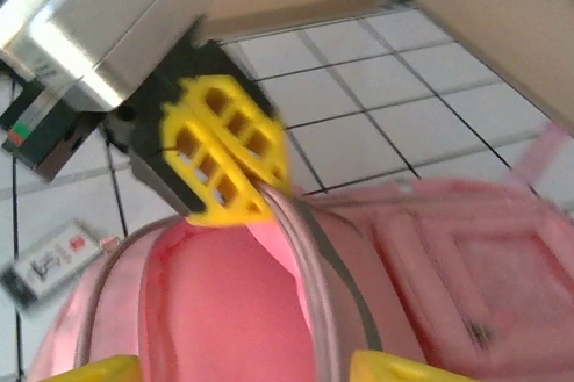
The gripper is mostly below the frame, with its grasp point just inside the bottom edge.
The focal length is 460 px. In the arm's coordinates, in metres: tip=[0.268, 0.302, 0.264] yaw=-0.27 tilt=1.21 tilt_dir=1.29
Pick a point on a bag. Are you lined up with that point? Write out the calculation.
Bag: at (447, 273)
Going straight down, the gripper lands: below the picture
Error right in the picture ≈ 0.137 m
Error up in the picture ≈ 0.129 m
Picture right, in the arm's axes = (cos(yaw), sin(yaw)) = (cos(-0.27), sin(-0.27)) = (0.964, -0.267)
Picture up, in the arm's axes = (-sin(yaw), cos(yaw)) = (0.267, 0.964)
Move = error right · picture right + error up · picture up = 0.137 · (0.964, -0.267) + 0.129 · (0.267, 0.964) = (0.167, 0.088) m
Goal = tip + move = (0.268, 0.302) + (0.167, 0.088) = (0.435, 0.390) m
Distance to move = √(0.167² + 0.088²) = 0.189 m
Lined up (within 0.02 m)? 0.189 ≥ 0.02, so no
